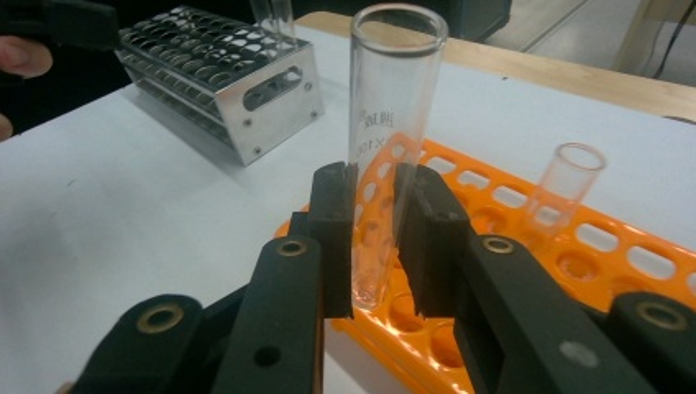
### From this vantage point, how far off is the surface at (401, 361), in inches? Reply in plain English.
The surface at (401, 361) is at a depth of 5.8 inches.

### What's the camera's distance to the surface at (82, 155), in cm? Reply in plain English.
The surface at (82, 155) has a depth from the camera of 36.4 centimeters.

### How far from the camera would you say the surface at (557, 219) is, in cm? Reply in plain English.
In this image, the depth of the surface at (557, 219) is roughly 13.2 centimeters.

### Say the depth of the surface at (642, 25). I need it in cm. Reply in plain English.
Along the camera's viewing axis, the surface at (642, 25) is 118.6 centimeters out.

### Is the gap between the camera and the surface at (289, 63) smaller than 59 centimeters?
yep

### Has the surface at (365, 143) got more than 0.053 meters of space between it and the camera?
yep

